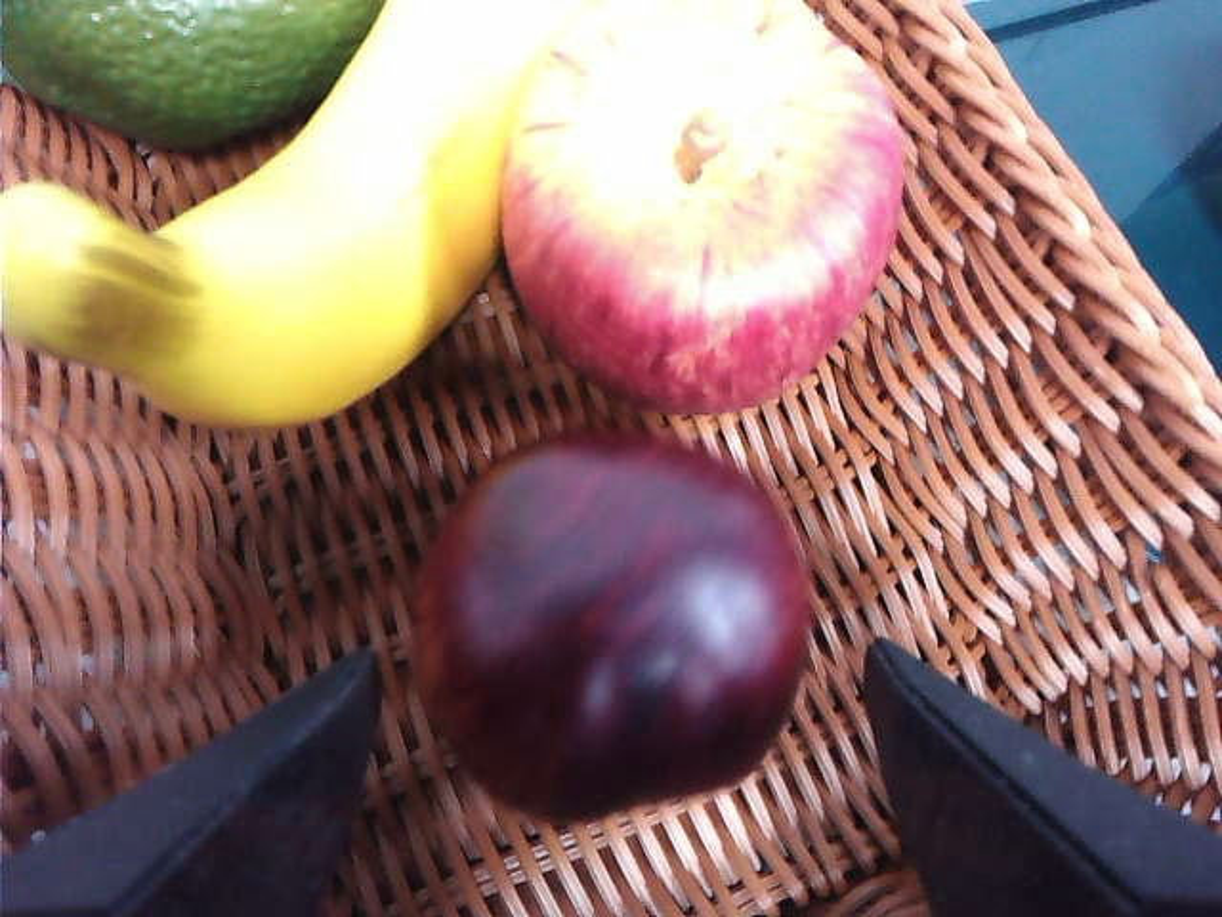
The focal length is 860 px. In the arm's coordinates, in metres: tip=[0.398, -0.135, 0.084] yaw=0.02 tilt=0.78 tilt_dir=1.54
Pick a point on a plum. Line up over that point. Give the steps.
Plum: at (613, 621)
Going straight down, the gripper lands at: (632, 668)
Gap right in the picture: about -0.004 m
Gap up in the picture: about 0.003 m
Picture right, in the arm's axes = (cos(yaw), sin(yaw)) = (cos(0.02), sin(0.02)) = (1.000, 0.020)
Picture up, in the arm's axes = (-sin(yaw), cos(yaw)) = (-0.020, 1.000)
Move = gap right * picture right + gap up * picture up = -0.004 * (1.000, 0.020) + 0.003 * (-0.020, 1.000) = (-0.004, 0.003) m
New position = tip + move = (0.398, -0.135) + (-0.004, 0.003) = (0.394, -0.132) m
Length of the move = sqrt((-0.004)^2 + 0.003^2) = 0.005 m
Lined up before the move (within 0.02 m)? 0.005 < 0.02, so yes
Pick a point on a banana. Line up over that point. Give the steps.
Banana: at (287, 287)
Going straight down, the gripper lands at: (632, 668)
Gap right in the picture: about -0.051 m
Gap up in the picture: about 0.052 m
Picture right, in the arm's axes = (cos(yaw), sin(yaw)) = (cos(0.02), sin(0.02)) = (1.000, 0.020)
Picture up, in the arm's axes = (-sin(yaw), cos(yaw)) = (-0.020, 1.000)
Move = gap right * picture right + gap up * picture up = -0.051 * (1.000, 0.020) + 0.052 * (-0.020, 1.000) = (-0.052, 0.051) m
New position = tip + move = (0.398, -0.135) + (-0.052, 0.051) = (0.346, -0.084) m
Length of the move = sqrt((-0.052)^2 + 0.051^2) = 0.073 m
Lined up before the move (within 0.02 m)? 0.073 >= 0.02, so no
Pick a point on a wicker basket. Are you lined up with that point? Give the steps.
Wicker basket: at (995, 440)
Going straight down, the gripper lands at: (632, 668)
Gap right in the picture: about 0.070 m
Gap up in the picture: about 0.047 m
Picture right, in the arm's axes = (cos(yaw), sin(yaw)) = (cos(0.02), sin(0.02)) = (1.000, 0.020)
Picture up, in the arm's axes = (-sin(yaw), cos(yaw)) = (-0.020, 1.000)
Move = gap right * picture right + gap up * picture up = 0.070 * (1.000, 0.020) + 0.047 * (-0.020, 1.000) = (0.069, 0.048) m
New position = tip + move = (0.398, -0.135) + (0.069, 0.048) = (0.467, -0.087) m
Length of the move = sqrt(0.069^2 + 0.048^2) = 0.084 m
Lined up (within 0.02 m)? 0.084 >= 0.02, so no
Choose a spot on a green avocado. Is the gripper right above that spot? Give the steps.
Green avocado: at (182, 58)
Going straight down, the gripper lands at: (632, 668)
Gap right in the picture: about -0.084 m
Gap up in the picture: about 0.114 m
Picture right, in the arm's axes = (cos(yaw), sin(yaw)) = (cos(0.02), sin(0.02)) = (1.000, 0.020)
Picture up, in the arm's axes = (-sin(yaw), cos(yaw)) = (-0.020, 1.000)
Move = gap right * picture right + gap up * picture up = -0.084 * (1.000, 0.020) + 0.114 * (-0.020, 1.000) = (-0.086, 0.112) m
New position = tip + move = (0.398, -0.135) + (-0.086, 0.112) = (0.312, -0.023) m
Length of the move = sqrt((-0.086)^2 + 0.112^2) = 0.141 m
Lined up (within 0.02 m)? 0.141 >= 0.02, so no
